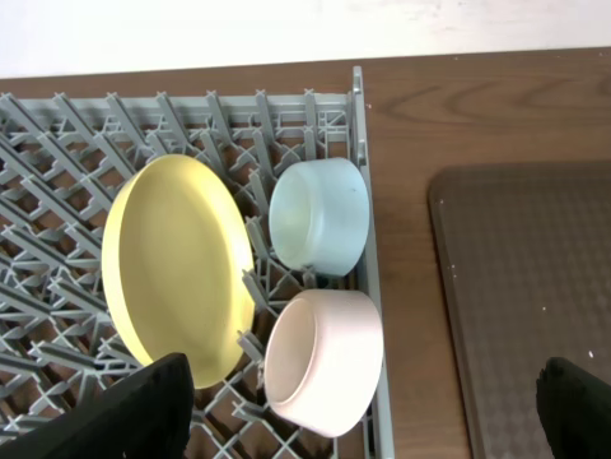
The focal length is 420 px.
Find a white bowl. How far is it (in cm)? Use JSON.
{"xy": [326, 357], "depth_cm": 29.3}
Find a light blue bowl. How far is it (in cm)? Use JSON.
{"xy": [320, 218], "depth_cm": 35.3}
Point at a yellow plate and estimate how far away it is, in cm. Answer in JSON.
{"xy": [172, 267], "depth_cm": 33.5}
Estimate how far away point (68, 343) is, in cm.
39.4
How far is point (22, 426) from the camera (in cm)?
36.0
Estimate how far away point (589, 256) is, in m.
0.48
